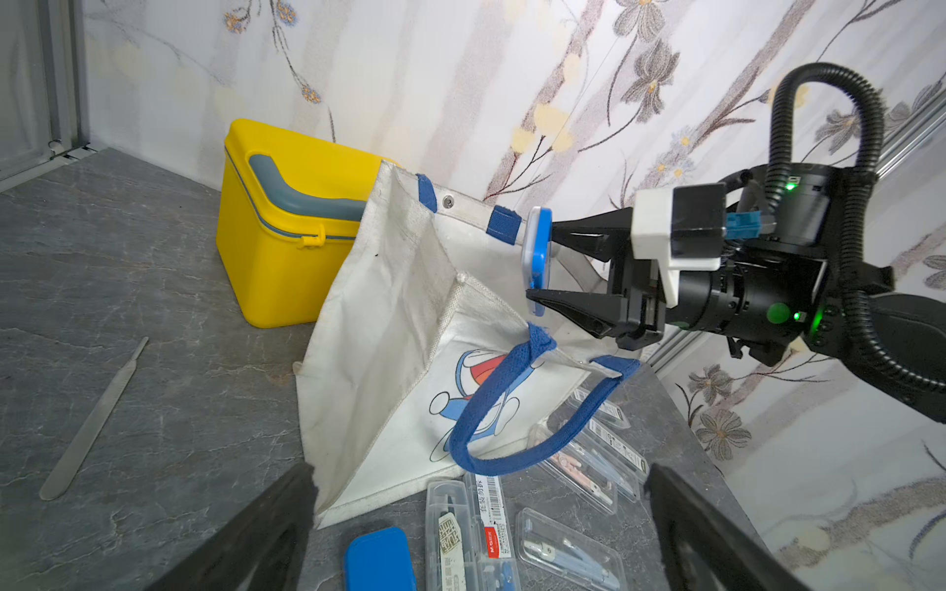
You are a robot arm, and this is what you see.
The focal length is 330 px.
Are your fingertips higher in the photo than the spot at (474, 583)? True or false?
True.
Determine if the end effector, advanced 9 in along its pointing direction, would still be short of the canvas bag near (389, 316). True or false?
False.
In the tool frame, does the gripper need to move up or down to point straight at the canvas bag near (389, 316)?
Shift down.
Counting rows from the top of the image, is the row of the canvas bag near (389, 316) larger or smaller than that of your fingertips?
The row number is smaller for the canvas bag near (389, 316).
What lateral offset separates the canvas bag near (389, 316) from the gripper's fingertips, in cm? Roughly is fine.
It's 6 cm left.
